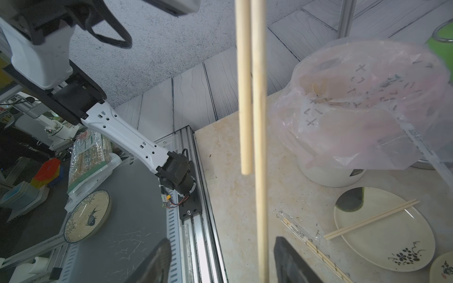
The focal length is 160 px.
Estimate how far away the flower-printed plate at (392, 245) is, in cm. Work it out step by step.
True size ≈ 14.5 cm
Edge pixels: (373, 264), (396, 195)
Size in the image = √((396 - 373)² + (264 - 195)²) = 73 px
Distance from the camera = focal length × true size / size in the image = 160 × 14.5 / 73 = 31.8 cm
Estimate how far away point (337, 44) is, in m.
0.312
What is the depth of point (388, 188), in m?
0.355
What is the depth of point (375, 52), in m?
0.284
